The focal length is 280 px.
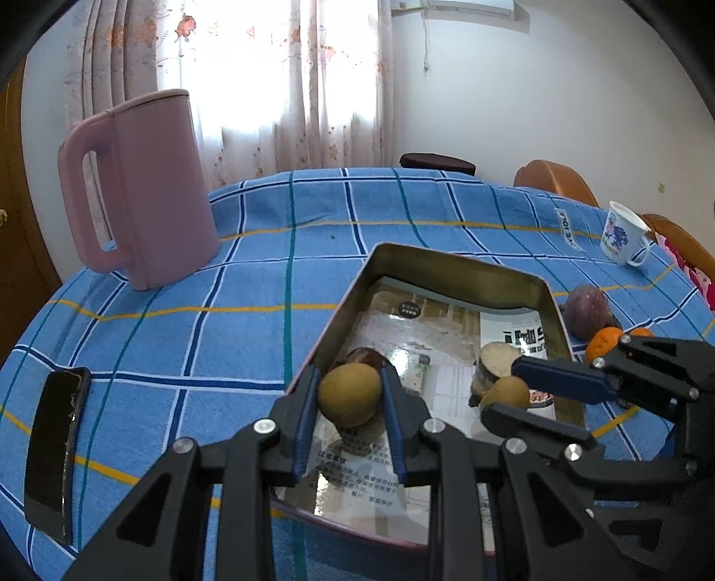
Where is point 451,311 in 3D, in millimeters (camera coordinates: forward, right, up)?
(218, 85, -5)

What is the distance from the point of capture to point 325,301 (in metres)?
0.228

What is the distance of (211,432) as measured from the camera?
0.133 m

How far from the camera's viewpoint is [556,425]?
0.076 m

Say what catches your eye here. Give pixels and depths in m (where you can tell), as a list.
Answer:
- white cup [624,234]
- dark brown fruit [364,355]: 0.146 m
- metal tray [452,263]: 0.208 m
- black phone [56,452]
- pink kettle [143,187]: 0.195 m
- yellow-brown round fruit [350,393]: 0.101 m

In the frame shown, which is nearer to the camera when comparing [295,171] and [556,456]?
[556,456]

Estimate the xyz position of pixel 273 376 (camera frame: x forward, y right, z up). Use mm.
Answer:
(168, -50, -46)

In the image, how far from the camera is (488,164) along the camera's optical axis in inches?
77.96

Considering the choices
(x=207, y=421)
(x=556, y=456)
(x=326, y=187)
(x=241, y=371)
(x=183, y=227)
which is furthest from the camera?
(x=326, y=187)

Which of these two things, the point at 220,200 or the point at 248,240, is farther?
the point at 220,200

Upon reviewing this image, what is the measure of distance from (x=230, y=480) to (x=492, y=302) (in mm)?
227

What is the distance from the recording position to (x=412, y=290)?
231 mm

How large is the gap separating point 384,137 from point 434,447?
96.92 inches

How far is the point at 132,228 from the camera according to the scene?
0.680 ft

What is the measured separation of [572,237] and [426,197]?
11.55 inches

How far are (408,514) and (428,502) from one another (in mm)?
12

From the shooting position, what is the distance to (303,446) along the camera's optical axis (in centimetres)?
7.6

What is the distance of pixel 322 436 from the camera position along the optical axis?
0.452ft
